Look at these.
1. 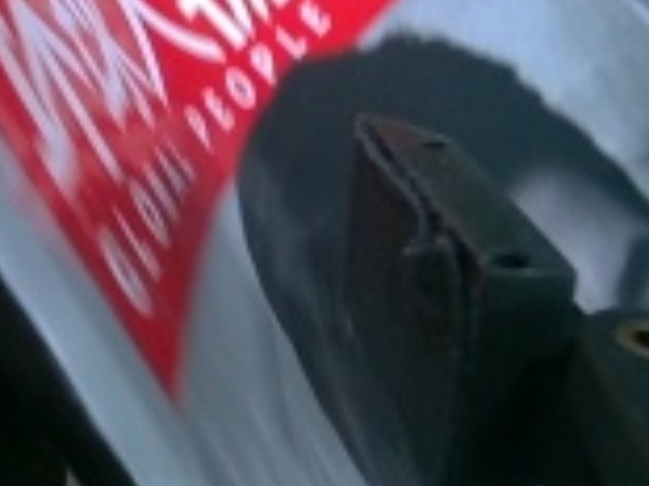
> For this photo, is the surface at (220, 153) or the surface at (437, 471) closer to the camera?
The nearer one is the surface at (437, 471).
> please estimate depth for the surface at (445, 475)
3.4 inches, roughly.
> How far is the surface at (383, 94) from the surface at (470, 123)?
My estimate is 0.8 inches.
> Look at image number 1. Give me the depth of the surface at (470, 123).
Close to 7.4 inches.
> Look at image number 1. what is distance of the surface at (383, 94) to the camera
Estimated at 7.1 inches.
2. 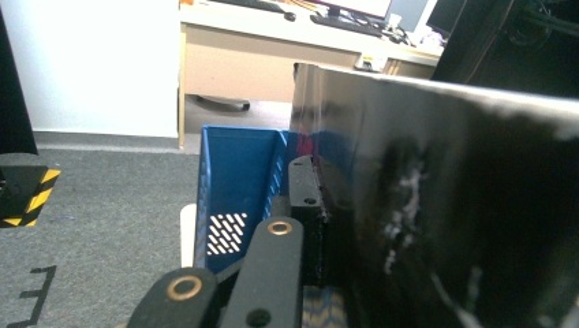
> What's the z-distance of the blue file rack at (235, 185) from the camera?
It's 14.6 inches away.
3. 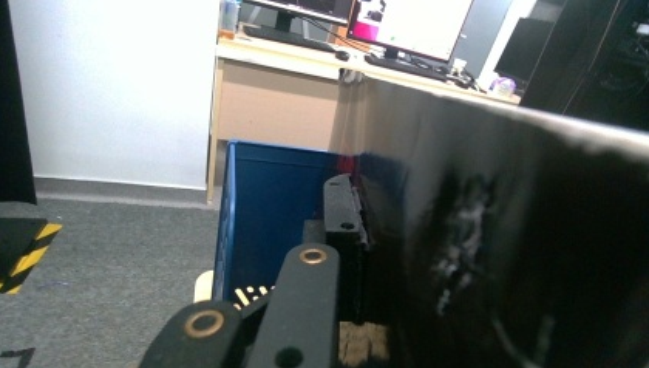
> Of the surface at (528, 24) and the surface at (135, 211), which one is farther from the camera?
The surface at (528, 24), it's more distant.
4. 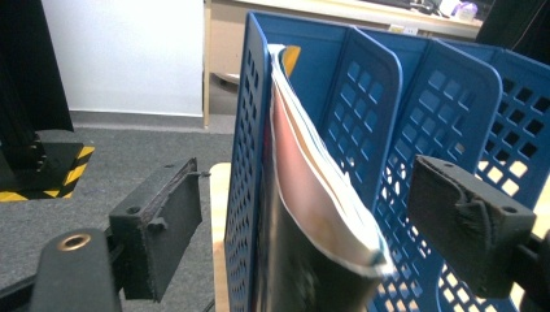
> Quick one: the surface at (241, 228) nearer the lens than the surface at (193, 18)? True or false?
true
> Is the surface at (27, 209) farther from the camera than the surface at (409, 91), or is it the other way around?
The surface at (27, 209) is more distant.
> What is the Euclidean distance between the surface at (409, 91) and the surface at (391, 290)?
~8.2 inches
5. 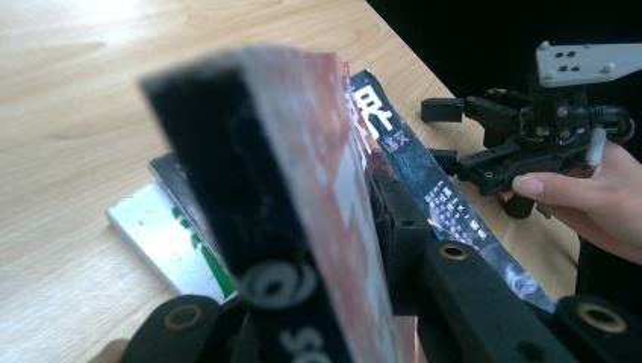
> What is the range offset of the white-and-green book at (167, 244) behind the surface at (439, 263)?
That's about 3.4 inches.
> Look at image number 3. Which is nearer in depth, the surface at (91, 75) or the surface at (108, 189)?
Looks like the surface at (91, 75).
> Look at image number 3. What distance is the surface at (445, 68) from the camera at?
The camera is 77.4 inches from the surface at (445, 68).
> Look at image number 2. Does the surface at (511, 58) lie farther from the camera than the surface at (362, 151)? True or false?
true
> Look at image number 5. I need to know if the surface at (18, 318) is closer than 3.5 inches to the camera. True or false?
false
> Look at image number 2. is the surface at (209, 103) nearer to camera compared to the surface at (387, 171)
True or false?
false
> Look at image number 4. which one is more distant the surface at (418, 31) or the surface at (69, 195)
My answer is the surface at (418, 31).
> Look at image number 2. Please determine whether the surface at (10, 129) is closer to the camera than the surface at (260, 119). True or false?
true
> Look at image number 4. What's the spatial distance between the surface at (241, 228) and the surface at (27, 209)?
Somewhere around 46.5 inches.
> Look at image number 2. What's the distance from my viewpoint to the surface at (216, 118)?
Around 79.3 inches.
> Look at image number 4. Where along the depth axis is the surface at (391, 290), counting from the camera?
Around 11.8 inches.
